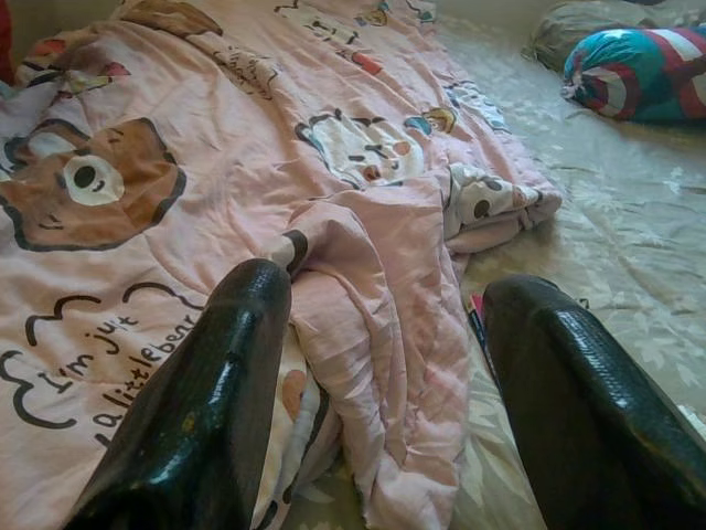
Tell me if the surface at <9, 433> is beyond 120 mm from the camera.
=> yes
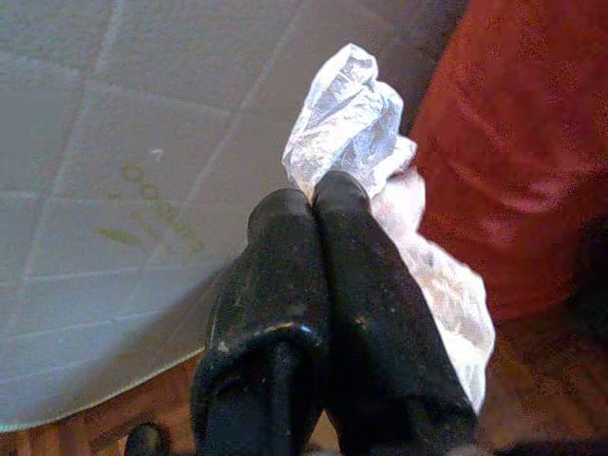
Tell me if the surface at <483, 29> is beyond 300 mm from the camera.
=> no
